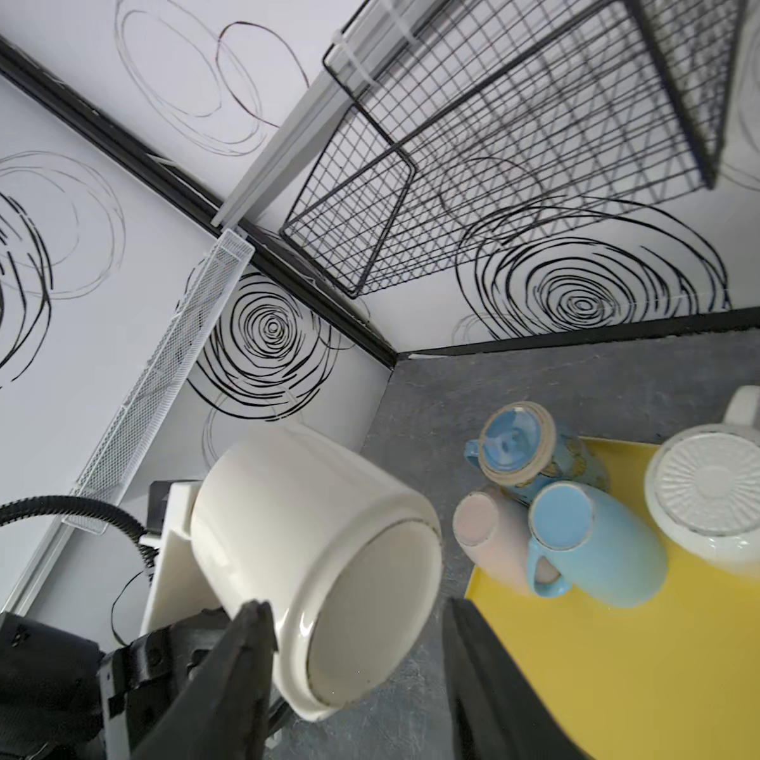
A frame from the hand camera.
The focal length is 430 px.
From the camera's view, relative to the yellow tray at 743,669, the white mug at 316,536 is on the left.
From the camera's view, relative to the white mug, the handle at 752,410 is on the right.
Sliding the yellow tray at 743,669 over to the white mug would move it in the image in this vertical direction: up.
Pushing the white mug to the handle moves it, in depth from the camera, farther
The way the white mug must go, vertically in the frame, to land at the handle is up.
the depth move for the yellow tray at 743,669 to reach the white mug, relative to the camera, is closer
